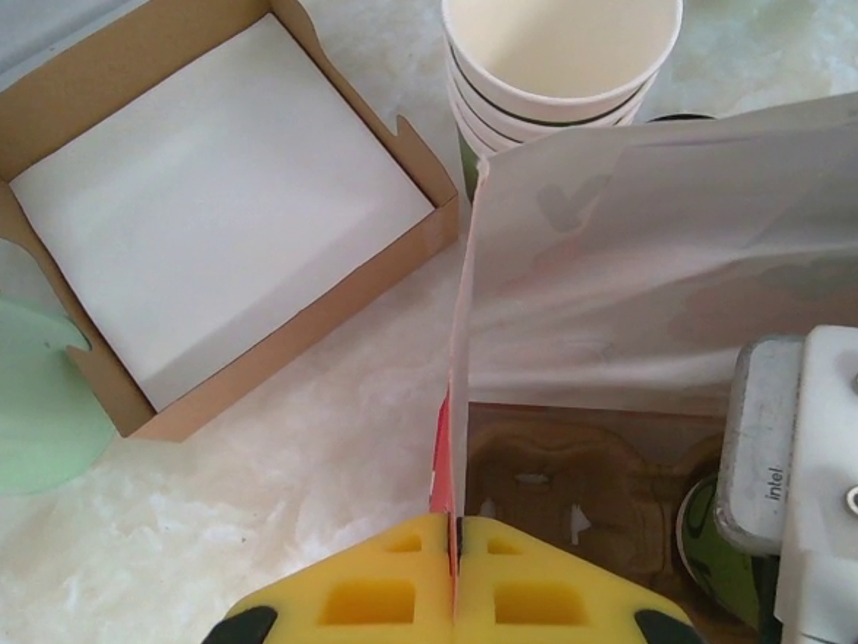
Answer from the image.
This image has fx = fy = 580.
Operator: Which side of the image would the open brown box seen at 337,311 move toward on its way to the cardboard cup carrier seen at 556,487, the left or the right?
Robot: right
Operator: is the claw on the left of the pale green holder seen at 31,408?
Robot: no
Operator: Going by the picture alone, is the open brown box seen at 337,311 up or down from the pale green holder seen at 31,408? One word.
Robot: up
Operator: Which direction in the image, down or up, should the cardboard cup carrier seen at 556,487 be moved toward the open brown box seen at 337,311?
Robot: up
